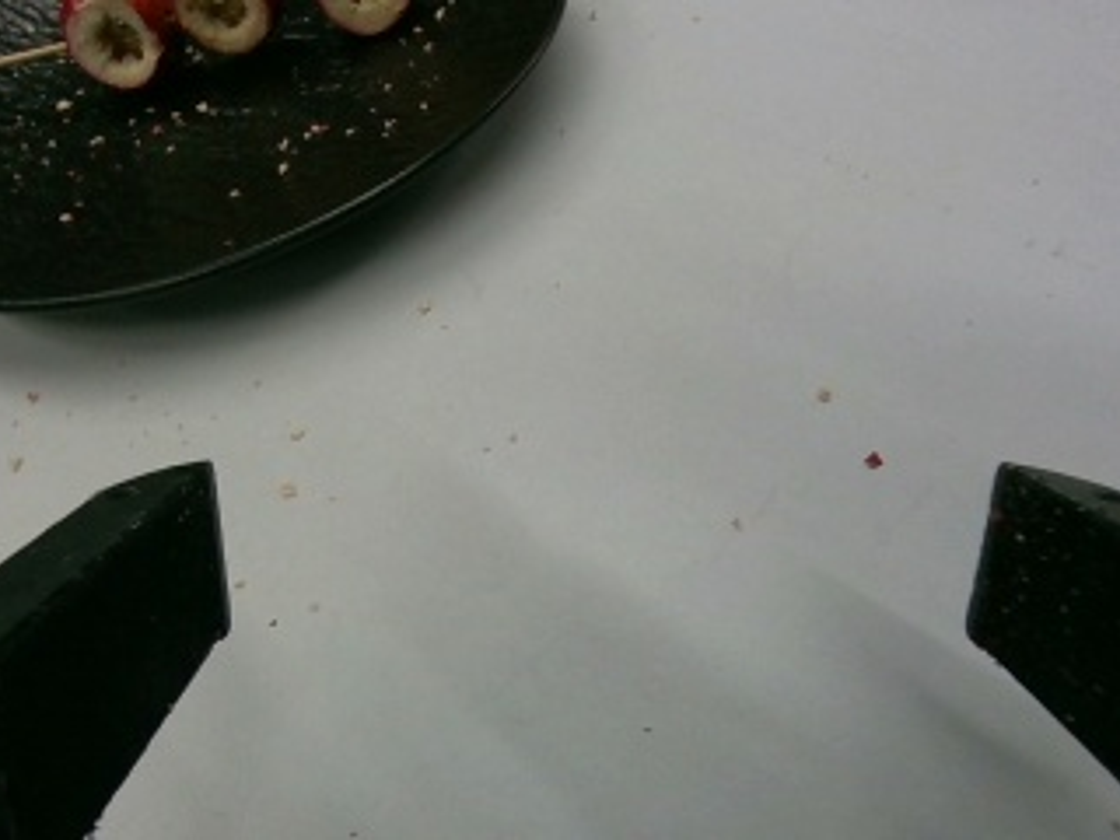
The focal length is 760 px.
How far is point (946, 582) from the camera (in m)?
0.12
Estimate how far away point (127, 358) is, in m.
0.18
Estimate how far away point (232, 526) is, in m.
0.14
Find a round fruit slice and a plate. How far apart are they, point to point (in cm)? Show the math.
Round fruit slice: at (99, 36), depth ≈ 20.9 cm
Plate: at (36, 190), depth ≈ 20.2 cm
Gap in the image plane ≈ 4.7 cm
Depth gap = 20.9 − 20.2 = 0.7 cm
Total distance = √(gap in the image plane² + depth gap²) = √(4.7² + 0.7²) = 4.8 cm
